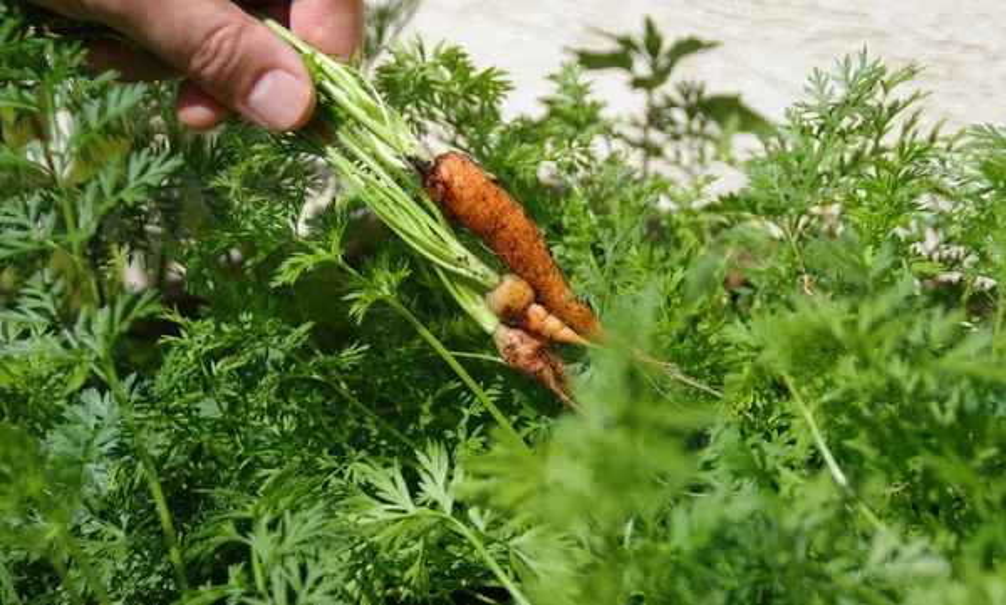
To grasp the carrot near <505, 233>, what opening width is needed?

14 mm

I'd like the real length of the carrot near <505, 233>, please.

72 mm

